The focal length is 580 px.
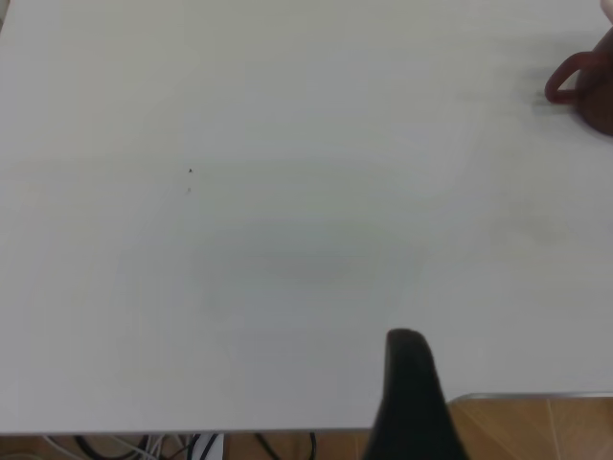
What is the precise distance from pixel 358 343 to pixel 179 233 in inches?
7.32

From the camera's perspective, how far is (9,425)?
452 millimetres

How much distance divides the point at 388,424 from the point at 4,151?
1.883 feet

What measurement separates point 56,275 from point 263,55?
300 mm

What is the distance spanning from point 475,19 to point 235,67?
0.856 feet

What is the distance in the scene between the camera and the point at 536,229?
0.519m

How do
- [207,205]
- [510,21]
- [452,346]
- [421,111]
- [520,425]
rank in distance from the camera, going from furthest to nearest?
[520,425]
[510,21]
[421,111]
[207,205]
[452,346]

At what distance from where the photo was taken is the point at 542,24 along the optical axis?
0.627 meters

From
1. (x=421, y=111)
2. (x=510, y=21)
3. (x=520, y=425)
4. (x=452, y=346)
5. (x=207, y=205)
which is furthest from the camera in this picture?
(x=520, y=425)

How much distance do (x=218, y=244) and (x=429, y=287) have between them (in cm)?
18.6

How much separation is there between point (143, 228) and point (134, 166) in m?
0.068

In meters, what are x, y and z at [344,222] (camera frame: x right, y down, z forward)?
(0.028, -0.013, 0.524)

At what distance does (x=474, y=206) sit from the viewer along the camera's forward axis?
0.530 metres

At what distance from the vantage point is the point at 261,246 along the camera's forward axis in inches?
20.29

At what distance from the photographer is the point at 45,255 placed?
0.514m

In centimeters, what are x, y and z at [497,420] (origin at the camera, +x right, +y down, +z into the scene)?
(38.6, 38.4, 123.8)

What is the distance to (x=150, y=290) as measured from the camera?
0.498 meters

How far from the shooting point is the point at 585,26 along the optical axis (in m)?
0.625

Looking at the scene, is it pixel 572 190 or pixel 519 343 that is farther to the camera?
pixel 572 190

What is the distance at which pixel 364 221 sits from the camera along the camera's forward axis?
0.525 meters

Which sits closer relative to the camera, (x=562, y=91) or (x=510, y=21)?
(x=562, y=91)

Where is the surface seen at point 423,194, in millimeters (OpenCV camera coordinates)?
(101, -39, 537)

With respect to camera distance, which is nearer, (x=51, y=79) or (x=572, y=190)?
(x=572, y=190)
